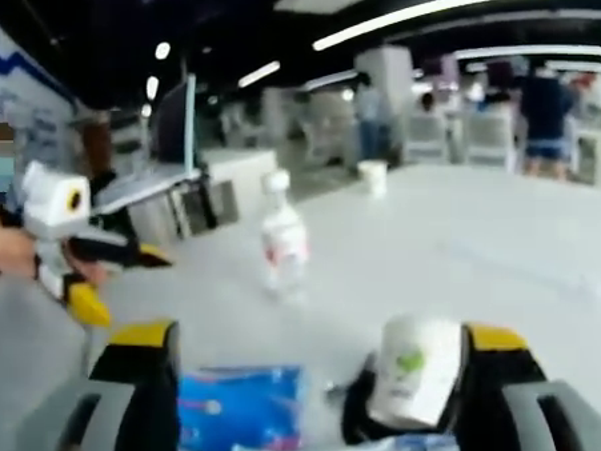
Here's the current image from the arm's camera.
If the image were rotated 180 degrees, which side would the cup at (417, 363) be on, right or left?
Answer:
left
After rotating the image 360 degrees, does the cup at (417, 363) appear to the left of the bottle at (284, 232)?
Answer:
no
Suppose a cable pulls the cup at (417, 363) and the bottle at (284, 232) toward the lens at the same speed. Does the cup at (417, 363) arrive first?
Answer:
yes
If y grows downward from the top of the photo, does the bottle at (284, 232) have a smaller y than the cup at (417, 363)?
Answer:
yes
